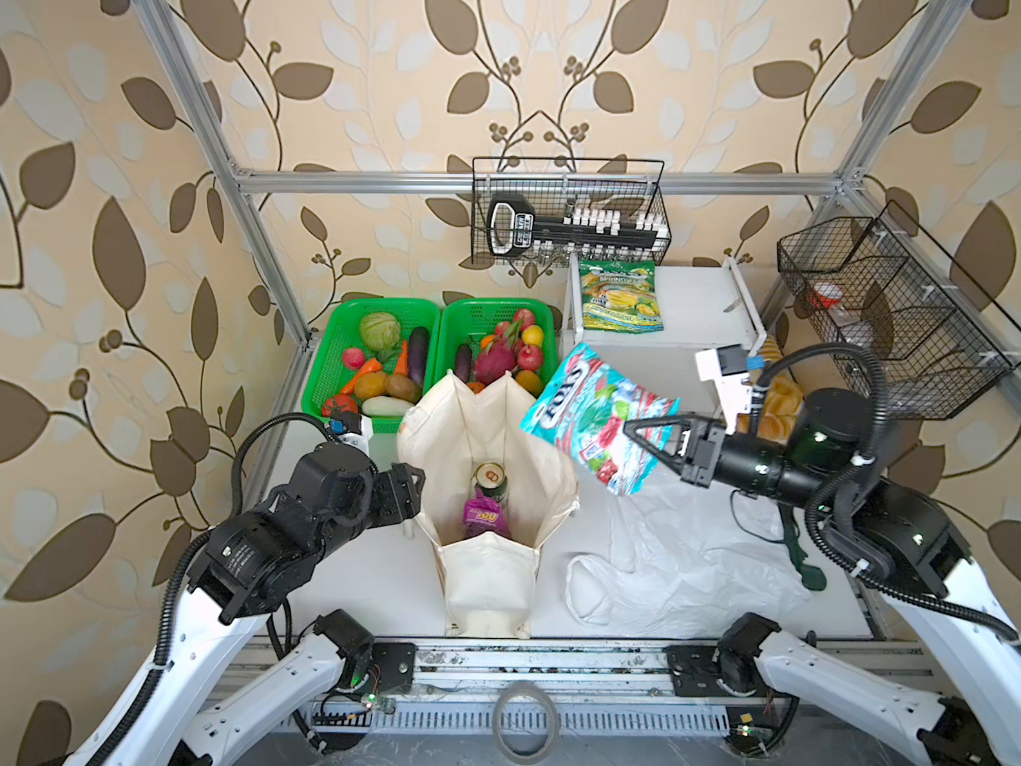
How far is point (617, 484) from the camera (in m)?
0.534
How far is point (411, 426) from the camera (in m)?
0.745
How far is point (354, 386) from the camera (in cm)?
108.0
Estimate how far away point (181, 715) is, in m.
0.398
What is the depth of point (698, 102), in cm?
83.5
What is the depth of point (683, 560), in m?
0.846
